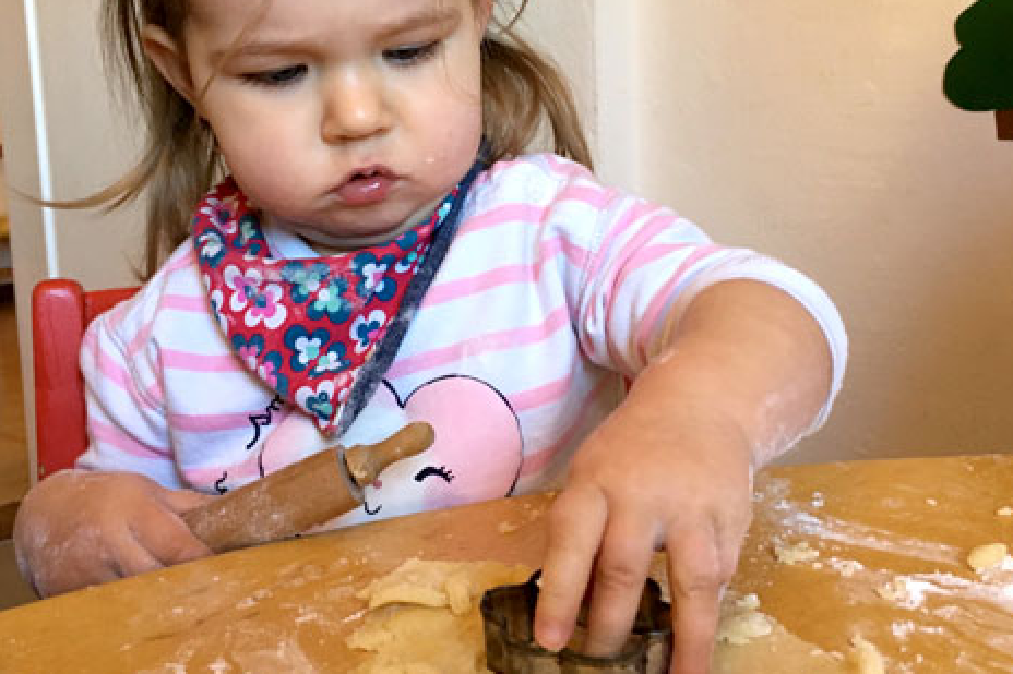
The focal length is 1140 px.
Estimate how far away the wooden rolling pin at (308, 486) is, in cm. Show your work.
Edge pixels: (197, 539), (434, 437)
Actual span ≈ 14.4 cm
Span in pixels = √((434 - 197)² + (539 - 437)²) = 258 px
Depth = focal length × actual span / span in pixels = 1140 × 14.4 / 258 = 63.6 cm
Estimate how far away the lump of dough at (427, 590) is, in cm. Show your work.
Edge pixels: (363, 589), (477, 596)
Actual span ≈ 5.6 cm
Span in pixels = √((477 - 363)² + (596 - 589)²) = 114 px
Depth = focal length × actual span / span in pixels = 1140 × 5.6 / 114 = 56.0 cm
